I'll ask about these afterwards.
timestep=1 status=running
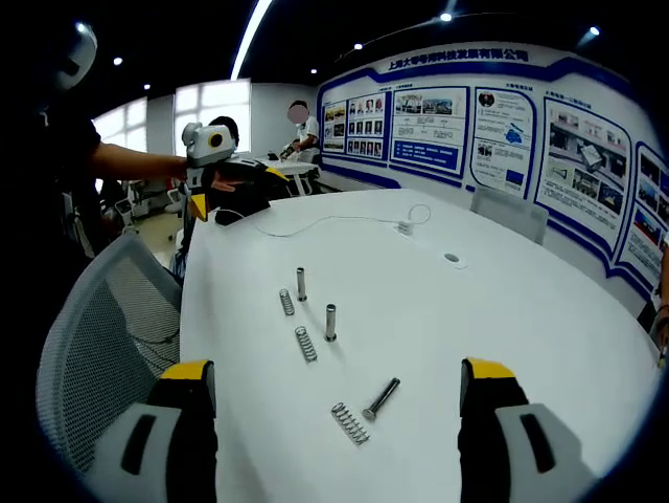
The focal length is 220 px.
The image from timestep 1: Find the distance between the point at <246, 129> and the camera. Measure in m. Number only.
3.62
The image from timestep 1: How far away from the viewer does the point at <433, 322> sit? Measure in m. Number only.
0.31
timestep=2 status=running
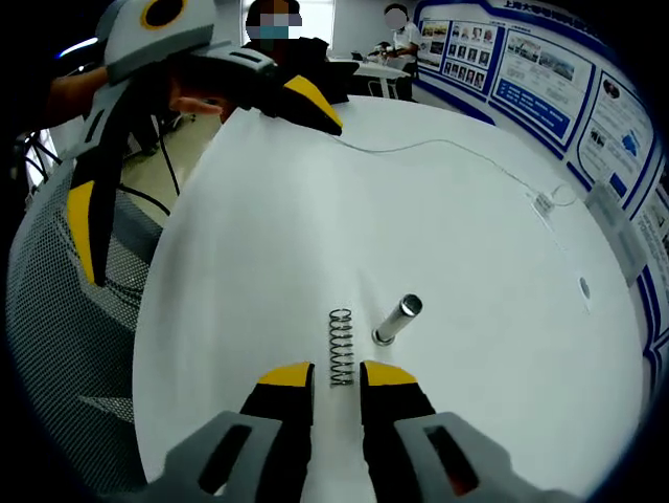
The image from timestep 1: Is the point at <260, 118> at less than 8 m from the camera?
Yes
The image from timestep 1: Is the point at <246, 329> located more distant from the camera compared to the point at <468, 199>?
No
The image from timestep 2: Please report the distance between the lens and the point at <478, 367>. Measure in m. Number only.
0.13
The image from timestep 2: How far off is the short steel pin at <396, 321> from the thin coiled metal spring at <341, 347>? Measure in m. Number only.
0.05
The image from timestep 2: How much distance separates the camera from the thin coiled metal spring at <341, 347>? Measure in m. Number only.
0.14
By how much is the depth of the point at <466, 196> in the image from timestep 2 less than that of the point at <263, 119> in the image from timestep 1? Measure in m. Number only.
3.40
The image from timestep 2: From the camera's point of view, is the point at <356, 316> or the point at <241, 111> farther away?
point at <241, 111>
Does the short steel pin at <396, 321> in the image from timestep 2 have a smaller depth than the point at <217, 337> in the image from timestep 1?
Yes
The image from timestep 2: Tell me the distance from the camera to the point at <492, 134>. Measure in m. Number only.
0.51
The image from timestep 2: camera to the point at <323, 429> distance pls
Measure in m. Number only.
0.11
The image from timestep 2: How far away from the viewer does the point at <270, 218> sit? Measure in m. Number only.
0.21
